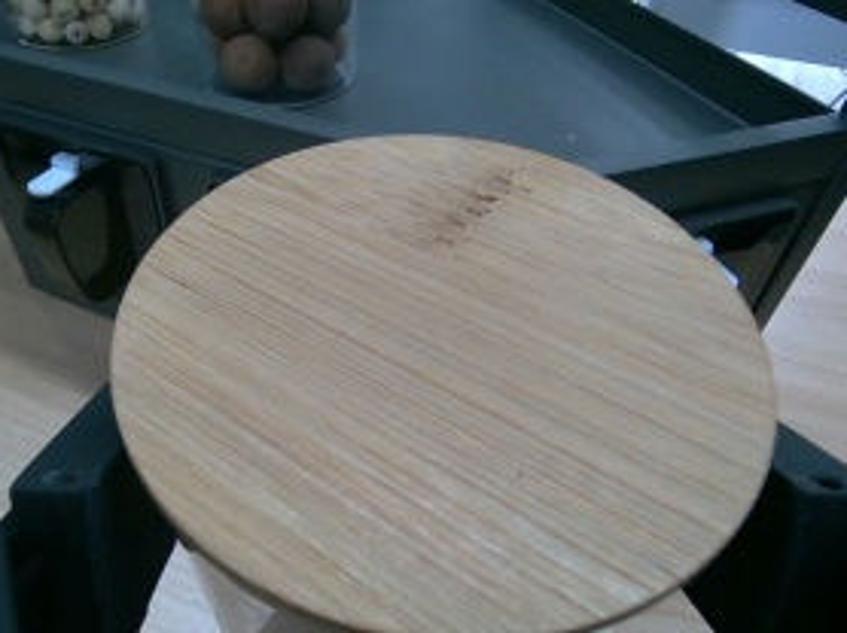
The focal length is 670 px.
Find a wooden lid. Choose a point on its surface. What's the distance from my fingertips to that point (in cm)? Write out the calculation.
Where the fingertips would meet: at (399, 406), depth ≈ 11.2 cm
Wooden lid: at (443, 378), depth ≈ 6.7 cm
Forward = object depth - fingertip depth = 6.7 - 11.2 = -4.5 cm
Right of the fingertips ≈ 0.1 cm
Down from the fingertips ≈ -0.5 cm
Distance = √(forward² + right² + down²) = √((-4.5)² + 0.1² + (-0.5)²) = 4.5 cm
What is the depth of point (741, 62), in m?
0.24
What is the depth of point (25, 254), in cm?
32.2
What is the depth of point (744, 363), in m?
0.07
